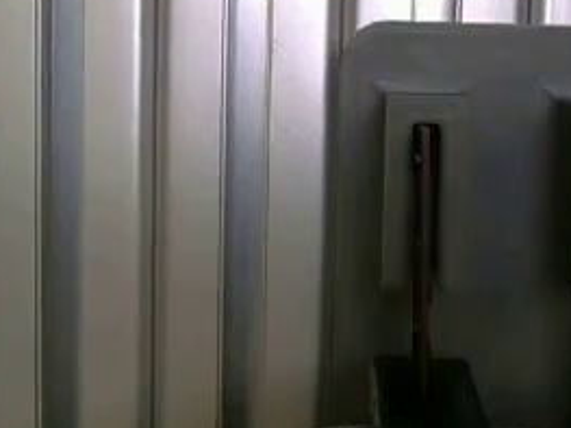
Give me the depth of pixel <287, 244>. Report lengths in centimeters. 18.8 centimeters
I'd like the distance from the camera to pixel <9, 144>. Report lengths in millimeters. 190 millimeters
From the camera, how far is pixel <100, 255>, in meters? 0.192 meters
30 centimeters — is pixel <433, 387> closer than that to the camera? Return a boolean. true
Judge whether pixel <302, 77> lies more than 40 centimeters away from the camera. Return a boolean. false
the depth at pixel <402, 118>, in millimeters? 167 millimeters
